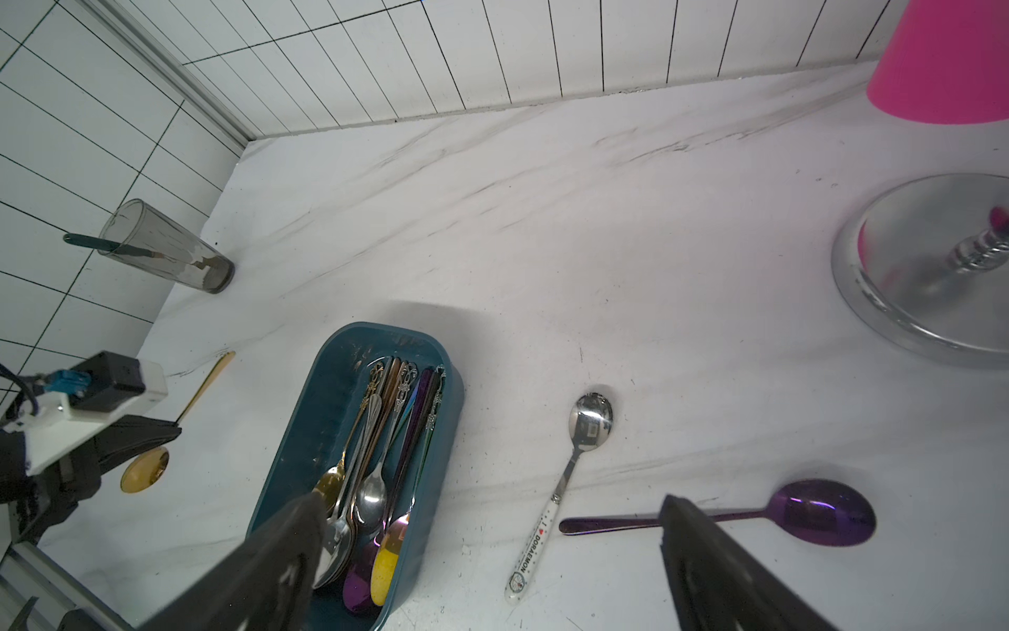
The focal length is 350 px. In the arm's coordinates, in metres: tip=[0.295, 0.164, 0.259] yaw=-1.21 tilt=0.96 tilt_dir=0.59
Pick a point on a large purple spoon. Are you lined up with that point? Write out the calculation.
Large purple spoon: pixel (821, 511)
Going straight down, the gripper lands at: (577, 507)
Error right in the image ~ 0.163 m
Error up in the image ~ 0.001 m
Image right, in the arm's axes = (cos(yaw), sin(yaw)) = (cos(-1.21), sin(-1.21)) = (0.353, -0.936)
Image up, in the arm's axes = (-sin(yaw), cos(yaw)) = (0.936, 0.353)
Move = error right * image right + error up * image up = 0.163 * (0.353, -0.936) + 0.001 * (0.936, 0.353) = (0.058, -0.152) m
Goal = tip + move = (0.295, 0.164) + (0.058, -0.152) = (0.353, 0.012) m
Length of the move = sqrt(0.058**2 + (-0.152)**2) = 0.163 m
Lined up (within 0.02 m)? 0.163 >= 0.02, so no
